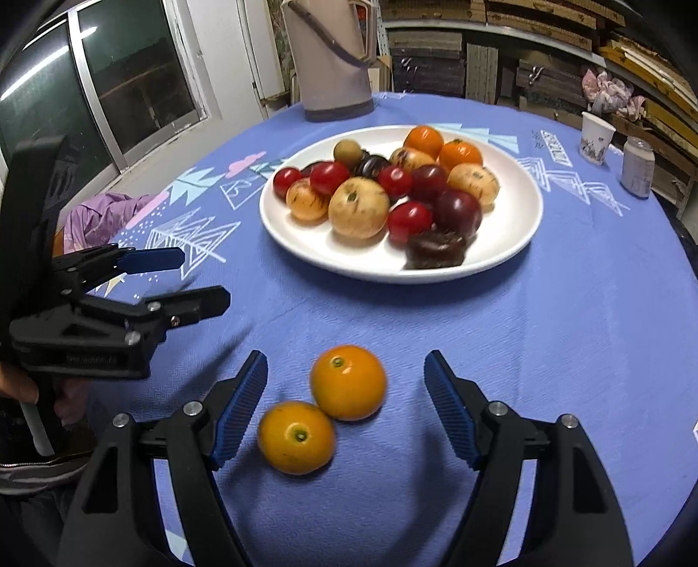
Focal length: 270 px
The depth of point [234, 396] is 8 centimetres.
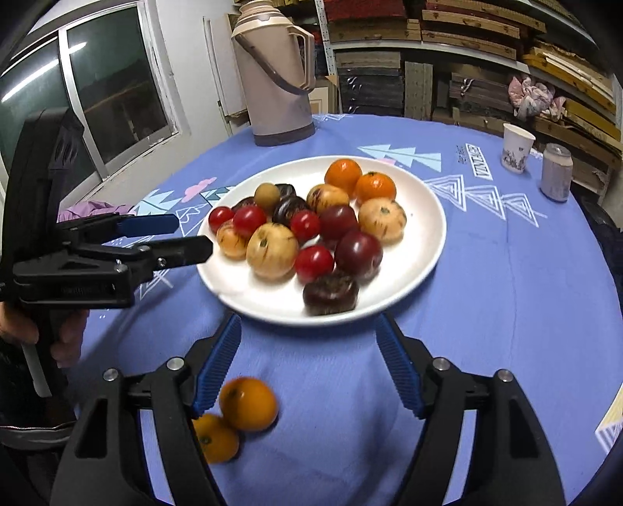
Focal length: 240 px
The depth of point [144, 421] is 13 centimetres.
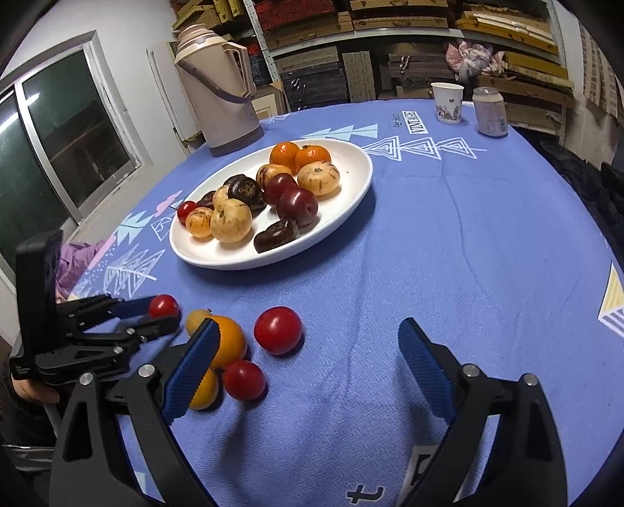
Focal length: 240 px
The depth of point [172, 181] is 53 centimetres.
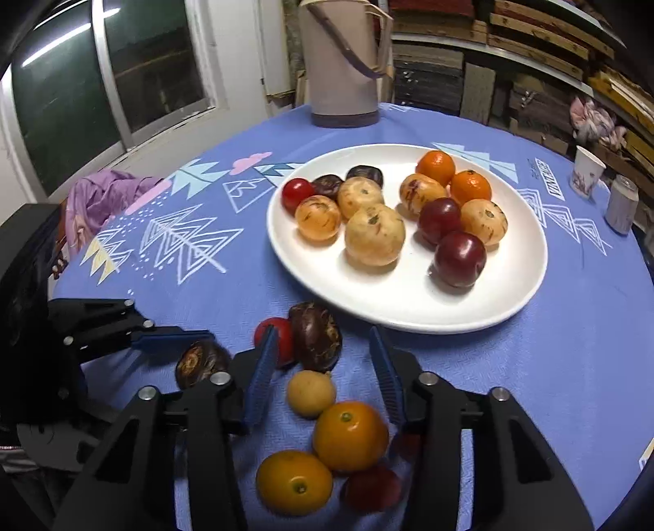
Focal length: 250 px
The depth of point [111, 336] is 11 centimetres.
